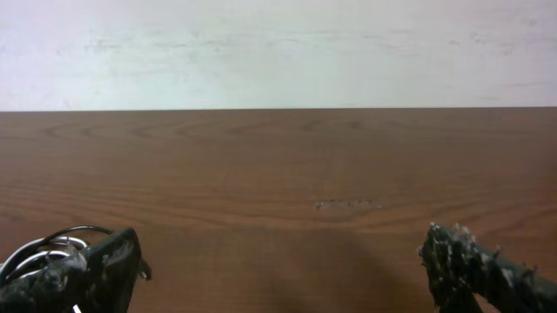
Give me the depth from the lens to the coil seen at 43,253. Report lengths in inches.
11.3
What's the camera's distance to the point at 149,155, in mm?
477
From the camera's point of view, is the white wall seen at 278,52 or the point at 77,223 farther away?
white wall seen at 278,52
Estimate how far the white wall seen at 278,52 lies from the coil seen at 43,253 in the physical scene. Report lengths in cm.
47.8
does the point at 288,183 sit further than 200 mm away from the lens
yes
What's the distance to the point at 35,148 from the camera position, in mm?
517
